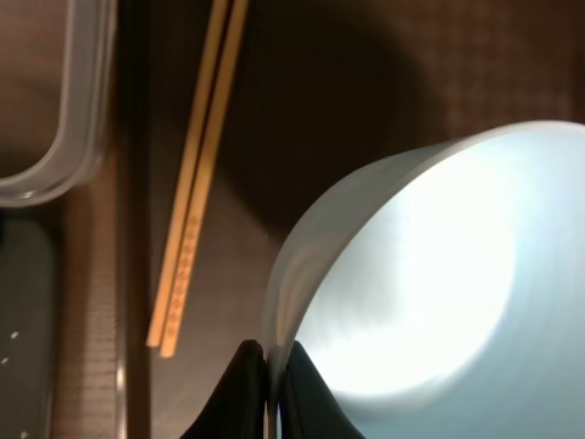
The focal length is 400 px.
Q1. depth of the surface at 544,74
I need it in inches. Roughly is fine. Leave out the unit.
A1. 11

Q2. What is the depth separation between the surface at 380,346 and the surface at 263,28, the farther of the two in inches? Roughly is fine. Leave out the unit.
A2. 3

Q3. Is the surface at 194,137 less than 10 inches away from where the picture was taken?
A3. yep

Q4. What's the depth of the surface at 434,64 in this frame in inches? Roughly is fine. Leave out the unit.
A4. 10

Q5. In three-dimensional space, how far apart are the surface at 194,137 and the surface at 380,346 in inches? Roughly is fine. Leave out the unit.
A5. 5

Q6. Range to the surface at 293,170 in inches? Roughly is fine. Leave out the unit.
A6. 9

